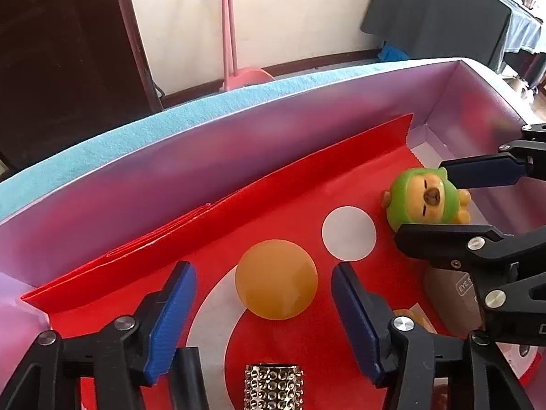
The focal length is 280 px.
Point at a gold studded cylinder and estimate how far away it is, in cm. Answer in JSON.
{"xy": [273, 387], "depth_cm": 9.4}
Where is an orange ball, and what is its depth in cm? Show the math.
Location: (276, 276)
Endpoints: (235, 279), (317, 279)
Size in pixels = 317 - 235 = 82 px
Actual size: about 3.7 cm
Depth = focal length * actual size / size in pixels = 280 * 3.7 / 82 = 12.6 cm
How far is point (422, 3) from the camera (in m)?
0.830
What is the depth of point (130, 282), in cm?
13.0
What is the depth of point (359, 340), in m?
0.079
